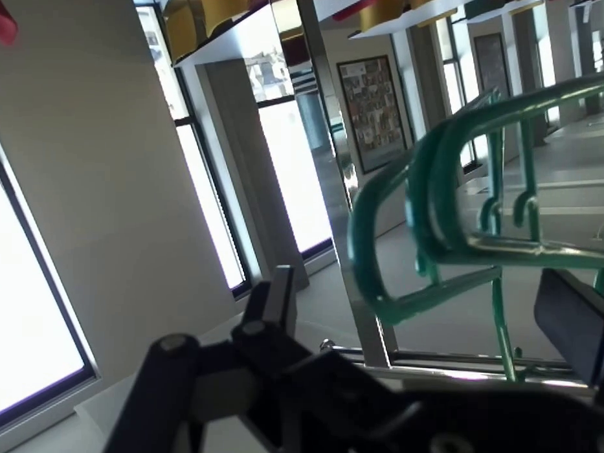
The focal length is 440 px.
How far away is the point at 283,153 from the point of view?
4589 millimetres

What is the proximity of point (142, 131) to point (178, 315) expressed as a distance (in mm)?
1469

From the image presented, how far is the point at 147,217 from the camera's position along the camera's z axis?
3.45m

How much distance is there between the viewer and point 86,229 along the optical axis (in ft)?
10.49

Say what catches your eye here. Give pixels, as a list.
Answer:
- rail (456, 373)

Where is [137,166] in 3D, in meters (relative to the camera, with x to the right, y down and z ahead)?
(-1.220, -0.447, 3.381)

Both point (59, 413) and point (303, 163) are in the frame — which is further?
point (303, 163)

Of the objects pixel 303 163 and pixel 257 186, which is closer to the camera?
pixel 257 186

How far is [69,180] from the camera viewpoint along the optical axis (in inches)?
122.47

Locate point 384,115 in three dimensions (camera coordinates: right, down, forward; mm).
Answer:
(988, -1317, 5210)

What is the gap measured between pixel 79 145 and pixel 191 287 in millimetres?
1353

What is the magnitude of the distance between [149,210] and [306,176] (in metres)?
1.84

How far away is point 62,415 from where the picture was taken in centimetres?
321.2

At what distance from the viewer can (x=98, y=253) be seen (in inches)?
127.87

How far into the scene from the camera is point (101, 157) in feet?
10.58

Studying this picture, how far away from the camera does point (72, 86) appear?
10.136 feet

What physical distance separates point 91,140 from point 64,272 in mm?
931

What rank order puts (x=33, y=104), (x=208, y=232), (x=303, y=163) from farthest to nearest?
1. (x=303, y=163)
2. (x=208, y=232)
3. (x=33, y=104)
